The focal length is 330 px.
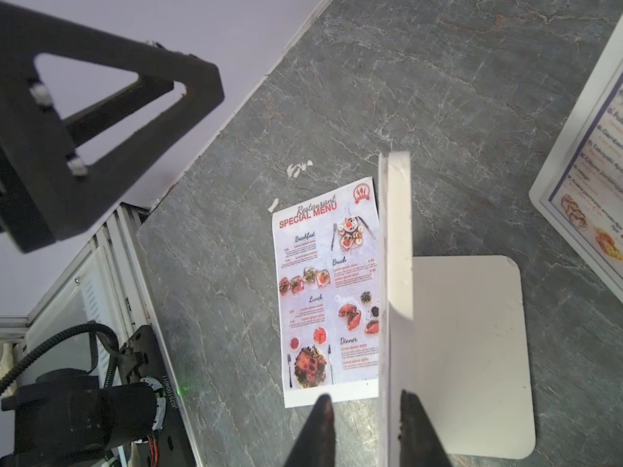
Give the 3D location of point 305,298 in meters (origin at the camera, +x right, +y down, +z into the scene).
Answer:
(-0.003, 0.067, 0.376)

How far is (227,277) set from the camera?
449mm

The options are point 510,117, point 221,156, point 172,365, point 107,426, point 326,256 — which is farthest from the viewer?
point 221,156

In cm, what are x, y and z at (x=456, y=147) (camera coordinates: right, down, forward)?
(14.7, -8.1, 31.4)

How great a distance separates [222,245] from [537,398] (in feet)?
1.26

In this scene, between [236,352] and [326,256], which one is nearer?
[326,256]

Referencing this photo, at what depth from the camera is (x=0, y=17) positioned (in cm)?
10.2

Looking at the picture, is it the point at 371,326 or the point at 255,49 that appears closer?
the point at 371,326

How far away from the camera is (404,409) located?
89mm

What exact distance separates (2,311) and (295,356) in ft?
1.91

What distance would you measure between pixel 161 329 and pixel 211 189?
0.19 meters

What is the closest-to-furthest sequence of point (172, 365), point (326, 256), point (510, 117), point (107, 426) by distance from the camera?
point (510, 117) → point (326, 256) → point (107, 426) → point (172, 365)

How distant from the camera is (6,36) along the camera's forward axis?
0.10m

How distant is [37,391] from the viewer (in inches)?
14.50

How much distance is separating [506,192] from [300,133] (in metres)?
0.26

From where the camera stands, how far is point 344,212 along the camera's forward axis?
1.216 ft

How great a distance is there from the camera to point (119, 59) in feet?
0.41

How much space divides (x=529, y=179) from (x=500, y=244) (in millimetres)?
61

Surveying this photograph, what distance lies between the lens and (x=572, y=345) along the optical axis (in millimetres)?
231

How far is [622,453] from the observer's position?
0.20 meters

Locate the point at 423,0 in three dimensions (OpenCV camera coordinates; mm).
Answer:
(132, -256, 370)

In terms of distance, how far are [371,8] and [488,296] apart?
35.7 centimetres
